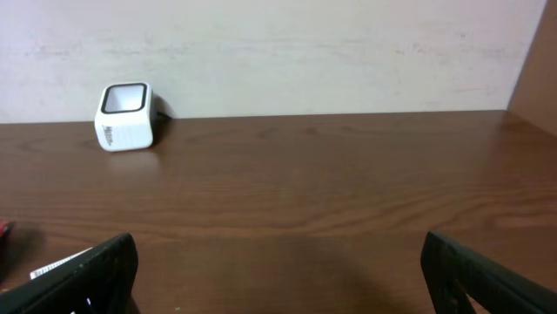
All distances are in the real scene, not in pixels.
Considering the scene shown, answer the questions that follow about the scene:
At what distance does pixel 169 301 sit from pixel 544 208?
1.449ft

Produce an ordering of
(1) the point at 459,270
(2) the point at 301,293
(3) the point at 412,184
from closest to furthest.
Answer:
(1) the point at 459,270
(2) the point at 301,293
(3) the point at 412,184

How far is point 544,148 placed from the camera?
46.5 cm

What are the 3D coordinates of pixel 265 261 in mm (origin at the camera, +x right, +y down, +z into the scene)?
(-10, 108, 288)

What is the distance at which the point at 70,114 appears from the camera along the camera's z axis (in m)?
0.586

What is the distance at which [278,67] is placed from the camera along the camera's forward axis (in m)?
0.545

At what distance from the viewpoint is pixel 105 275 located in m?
0.076

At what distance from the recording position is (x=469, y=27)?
0.516 meters

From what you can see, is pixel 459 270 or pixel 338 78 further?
pixel 338 78

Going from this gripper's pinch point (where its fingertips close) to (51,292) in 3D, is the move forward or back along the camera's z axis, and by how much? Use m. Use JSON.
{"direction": "back", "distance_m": 0.034}

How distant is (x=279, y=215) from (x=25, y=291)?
293 millimetres

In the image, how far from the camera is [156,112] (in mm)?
581

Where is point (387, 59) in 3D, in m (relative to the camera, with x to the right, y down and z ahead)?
(0.215, -0.185, 0.541)

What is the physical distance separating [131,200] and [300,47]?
15.15 inches

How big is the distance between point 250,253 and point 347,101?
39.7cm

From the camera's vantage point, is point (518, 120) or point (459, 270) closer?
point (459, 270)

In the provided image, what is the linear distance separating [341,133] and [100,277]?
48.6 centimetres

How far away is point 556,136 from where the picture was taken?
49.9cm

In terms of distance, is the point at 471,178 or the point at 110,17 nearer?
the point at 471,178

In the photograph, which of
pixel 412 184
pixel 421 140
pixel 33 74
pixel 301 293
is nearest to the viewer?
pixel 301 293

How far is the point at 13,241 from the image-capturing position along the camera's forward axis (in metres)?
0.318

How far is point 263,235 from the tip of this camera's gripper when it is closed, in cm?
23.0

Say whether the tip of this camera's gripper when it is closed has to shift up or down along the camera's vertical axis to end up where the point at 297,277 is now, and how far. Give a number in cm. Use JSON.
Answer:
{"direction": "down", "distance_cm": 8.3}

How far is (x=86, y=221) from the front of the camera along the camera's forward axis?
1.125ft

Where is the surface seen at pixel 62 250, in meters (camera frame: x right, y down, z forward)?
(-0.234, 0.104, 0.305)

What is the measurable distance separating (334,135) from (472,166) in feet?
0.714

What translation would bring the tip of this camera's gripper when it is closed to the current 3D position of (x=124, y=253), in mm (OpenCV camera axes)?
(-46, -5, -9)
